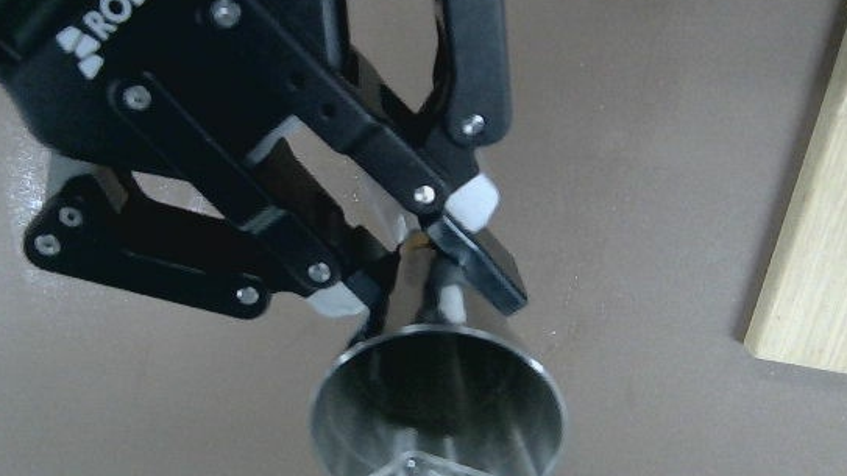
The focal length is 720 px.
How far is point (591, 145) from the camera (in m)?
0.392
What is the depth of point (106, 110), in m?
0.155
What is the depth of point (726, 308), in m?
0.409
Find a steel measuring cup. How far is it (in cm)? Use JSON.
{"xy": [437, 384], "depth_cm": 15.2}
